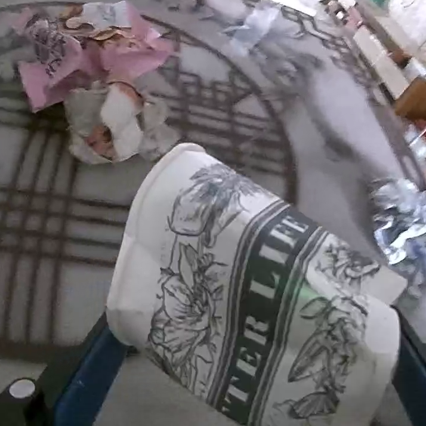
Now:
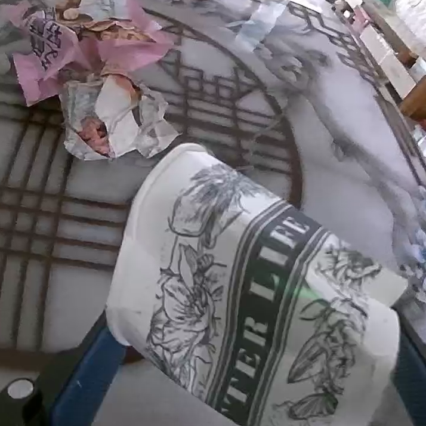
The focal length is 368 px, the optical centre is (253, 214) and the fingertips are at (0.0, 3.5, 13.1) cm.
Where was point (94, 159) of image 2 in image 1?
[99, 162]
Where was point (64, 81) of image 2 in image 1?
[69, 88]
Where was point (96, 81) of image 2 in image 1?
[101, 89]
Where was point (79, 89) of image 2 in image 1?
[84, 96]
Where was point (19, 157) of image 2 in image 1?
[27, 161]
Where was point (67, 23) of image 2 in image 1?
[70, 32]
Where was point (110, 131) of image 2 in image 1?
[115, 137]
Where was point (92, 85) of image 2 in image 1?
[97, 92]
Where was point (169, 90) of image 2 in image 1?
[168, 96]
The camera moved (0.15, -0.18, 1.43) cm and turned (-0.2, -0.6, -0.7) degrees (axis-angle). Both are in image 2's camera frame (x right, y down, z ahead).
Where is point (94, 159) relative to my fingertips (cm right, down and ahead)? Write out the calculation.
Match in image 1: (99, 162)
Lens distortion: too large to triangulate
Depth by eye ≈ 23.5 cm
Right of the camera ≈ -10.9 cm
Down from the camera ≈ -3.8 cm
From the fingertips = (right, down, depth) − fingertips = (-10.9, -3.8, 23.5) − (0.0, 3.5, 13.1) = (-10.9, -7.3, 10.4) cm
Between the fingers? no
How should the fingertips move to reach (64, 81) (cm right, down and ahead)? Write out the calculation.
Match in image 1: (69, 88)
Lens distortion: too large to triangulate
Depth by eye ≈ 23.3 cm
Right of the camera ≈ -13.9 cm
Down from the camera ≈ -9.8 cm
From the fingertips = (right, down, depth) − fingertips = (-13.9, -9.8, 23.3) − (0.0, 3.5, 13.1) = (-13.9, -13.3, 10.2) cm
Between the fingers? no
